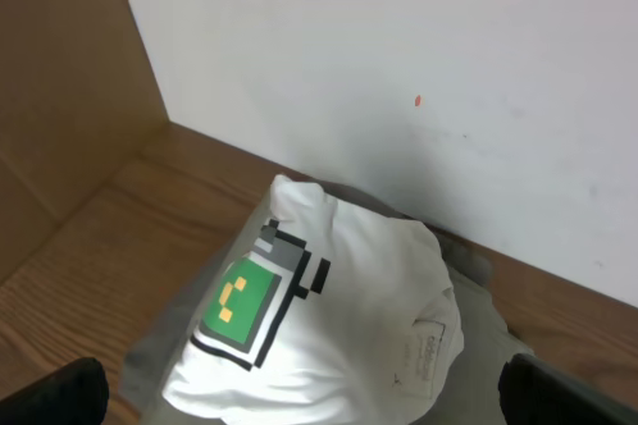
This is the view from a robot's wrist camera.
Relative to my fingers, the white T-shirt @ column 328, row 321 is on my right.
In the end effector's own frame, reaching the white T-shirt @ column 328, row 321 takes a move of 0.7 inches to the right, 5.0 inches down and 7.1 inches forward.
